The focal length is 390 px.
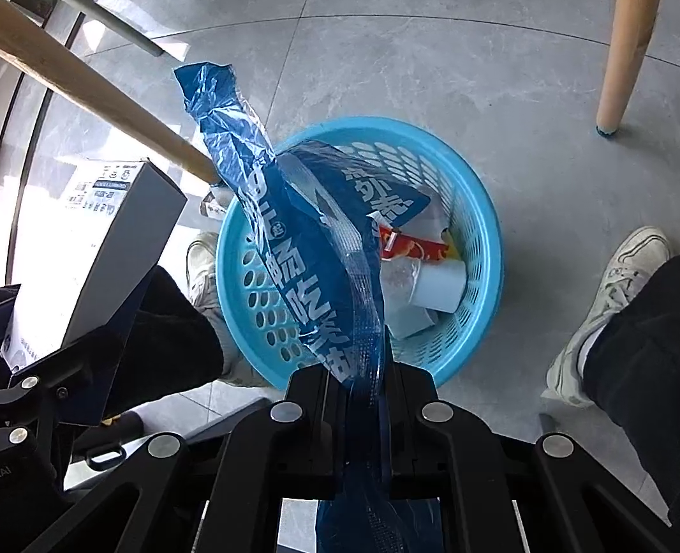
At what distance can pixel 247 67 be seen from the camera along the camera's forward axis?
0.68m

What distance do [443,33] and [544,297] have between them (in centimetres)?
46.0

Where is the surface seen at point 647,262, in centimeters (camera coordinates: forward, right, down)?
(39.9, 40.3, -0.8)

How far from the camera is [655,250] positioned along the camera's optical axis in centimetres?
39.8

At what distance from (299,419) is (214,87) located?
0.12 m

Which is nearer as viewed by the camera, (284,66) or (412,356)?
(412,356)

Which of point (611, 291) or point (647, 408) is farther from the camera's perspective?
point (611, 291)

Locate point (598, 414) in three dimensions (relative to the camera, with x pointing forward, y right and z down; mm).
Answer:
(463, 376, 213)

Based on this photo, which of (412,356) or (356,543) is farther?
(412,356)

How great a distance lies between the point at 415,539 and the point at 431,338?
14.78 inches

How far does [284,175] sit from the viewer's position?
0.331 feet

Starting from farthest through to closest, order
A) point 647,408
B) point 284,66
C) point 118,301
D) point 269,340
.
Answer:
1. point 284,66
2. point 269,340
3. point 647,408
4. point 118,301

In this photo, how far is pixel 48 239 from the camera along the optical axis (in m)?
0.15

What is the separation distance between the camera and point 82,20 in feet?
3.19

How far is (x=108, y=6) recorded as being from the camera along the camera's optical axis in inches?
35.96

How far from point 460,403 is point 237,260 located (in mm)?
374

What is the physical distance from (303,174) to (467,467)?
8.3cm

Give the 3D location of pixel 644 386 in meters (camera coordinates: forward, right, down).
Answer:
(0.232, 0.237, 0.093)

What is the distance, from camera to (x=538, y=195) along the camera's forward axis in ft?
1.66

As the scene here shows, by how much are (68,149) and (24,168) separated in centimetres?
31.7

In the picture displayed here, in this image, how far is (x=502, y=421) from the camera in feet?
1.69

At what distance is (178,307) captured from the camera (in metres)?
0.50

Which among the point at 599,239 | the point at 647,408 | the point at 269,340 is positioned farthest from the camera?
the point at 599,239
